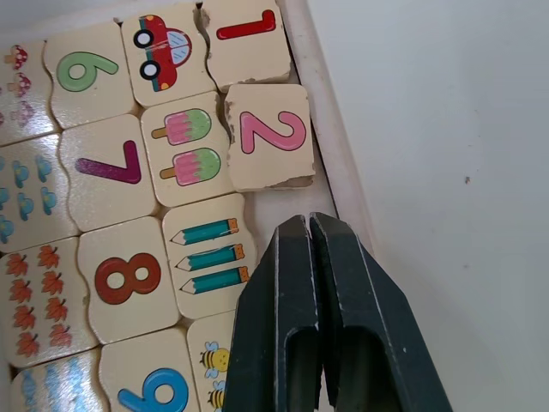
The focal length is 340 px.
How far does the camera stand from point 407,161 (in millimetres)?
110

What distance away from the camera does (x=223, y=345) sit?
102 millimetres

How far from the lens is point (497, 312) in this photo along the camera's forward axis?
0.339 feet

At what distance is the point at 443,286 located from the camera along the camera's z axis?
0.345 ft

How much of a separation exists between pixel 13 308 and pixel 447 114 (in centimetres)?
15.6

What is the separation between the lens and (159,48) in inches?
4.50

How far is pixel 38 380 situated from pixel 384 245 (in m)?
0.117

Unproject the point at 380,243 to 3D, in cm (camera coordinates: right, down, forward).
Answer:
(3.4, 1.2, 10.7)

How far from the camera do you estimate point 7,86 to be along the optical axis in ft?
0.380

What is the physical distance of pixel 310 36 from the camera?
0.115 metres

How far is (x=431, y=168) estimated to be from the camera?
0.110 m

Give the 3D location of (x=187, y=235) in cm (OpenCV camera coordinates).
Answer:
(-2.7, 1.0, 10.6)

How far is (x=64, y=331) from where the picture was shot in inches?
4.12

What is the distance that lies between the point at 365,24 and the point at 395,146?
0.045 metres

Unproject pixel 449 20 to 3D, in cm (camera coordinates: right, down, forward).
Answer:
(6.1, -6.5, 11.5)

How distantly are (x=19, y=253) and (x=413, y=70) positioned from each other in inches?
5.70

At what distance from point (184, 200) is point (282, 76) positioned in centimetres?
5.2

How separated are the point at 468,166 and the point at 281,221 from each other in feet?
0.211
